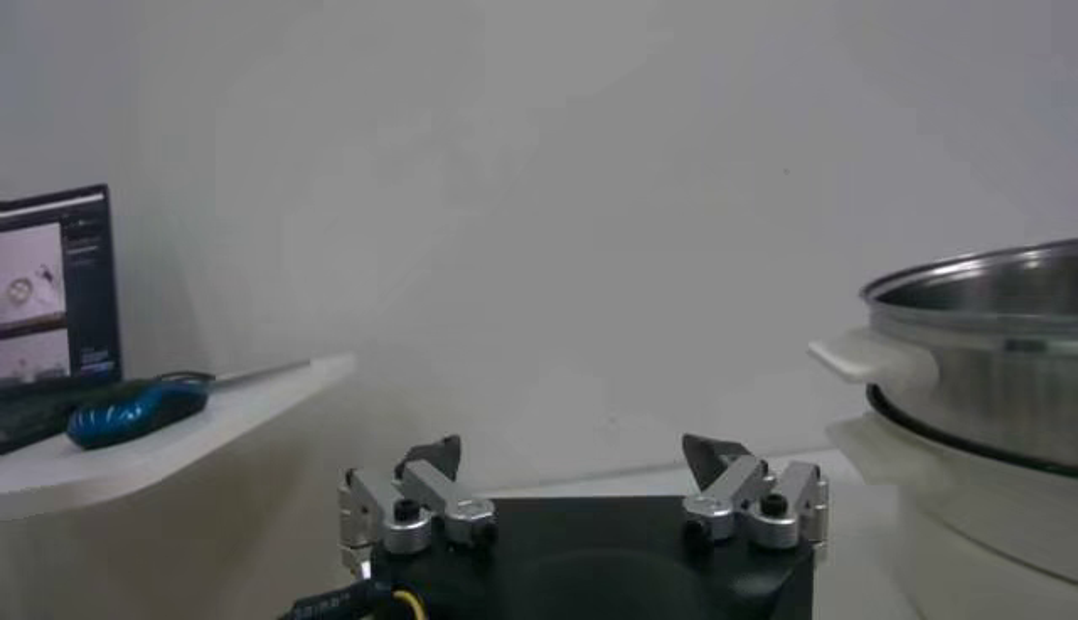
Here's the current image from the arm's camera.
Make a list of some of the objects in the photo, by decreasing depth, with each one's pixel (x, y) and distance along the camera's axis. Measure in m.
1. black laptop: [59, 331], 0.645 m
2. blue computer mouse: [130, 410], 0.383 m
3. stainless steel pot: [981, 351], 0.261 m
4. white pot: [1026, 516], 0.261 m

